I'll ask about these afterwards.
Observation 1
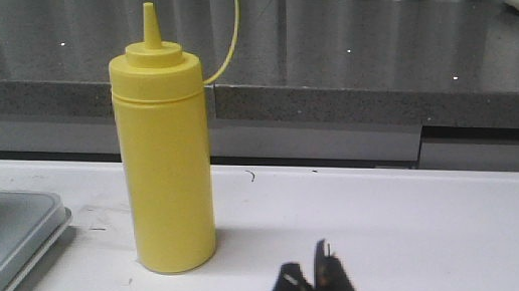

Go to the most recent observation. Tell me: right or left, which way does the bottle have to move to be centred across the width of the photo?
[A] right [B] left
A
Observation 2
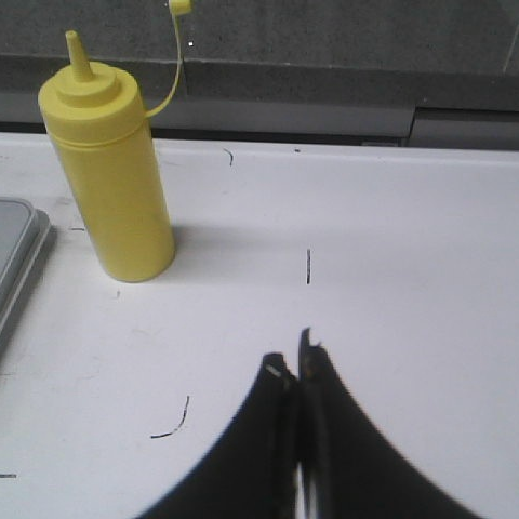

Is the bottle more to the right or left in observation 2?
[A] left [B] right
A
